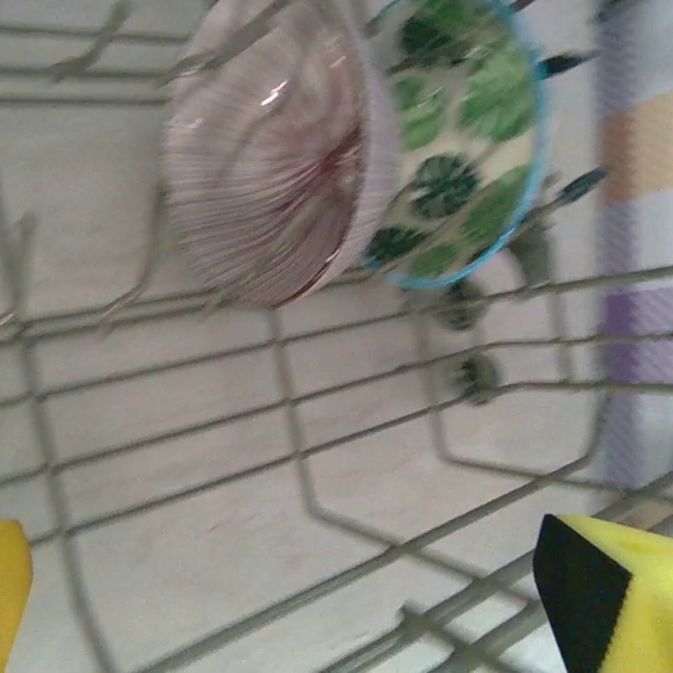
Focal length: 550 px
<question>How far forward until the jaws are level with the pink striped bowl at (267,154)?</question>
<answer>18.6 cm.</answer>
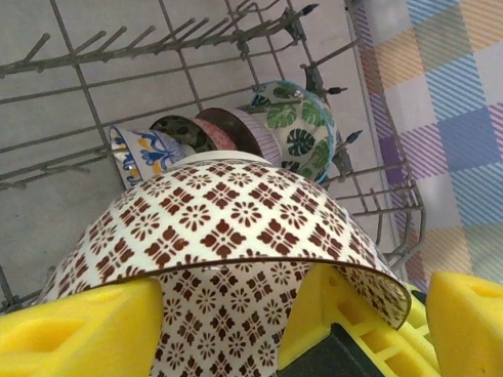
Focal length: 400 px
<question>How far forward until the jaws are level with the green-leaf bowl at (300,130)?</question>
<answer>37.4 cm.</answer>
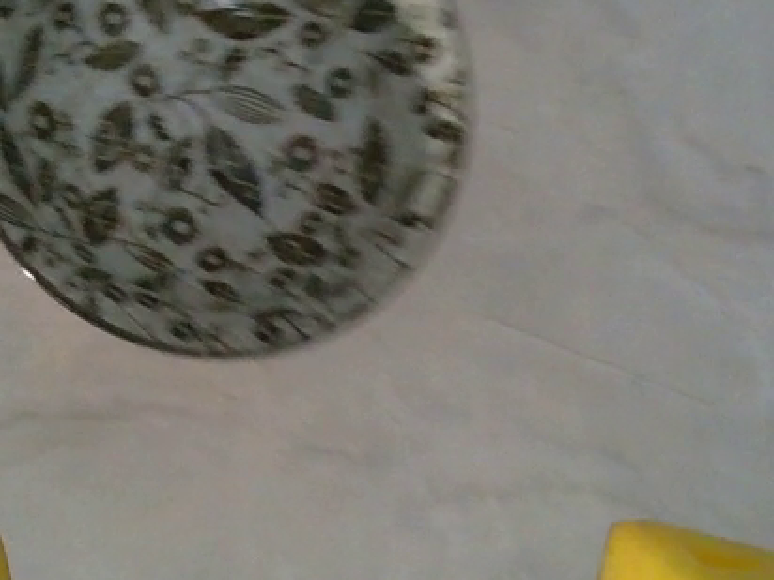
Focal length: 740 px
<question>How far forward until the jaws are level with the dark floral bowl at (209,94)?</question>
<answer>13.1 cm.</answer>
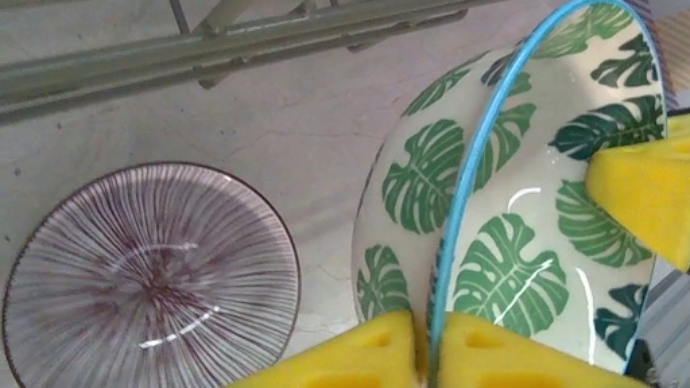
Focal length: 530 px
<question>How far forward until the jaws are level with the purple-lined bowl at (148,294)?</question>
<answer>12.8 cm.</answer>
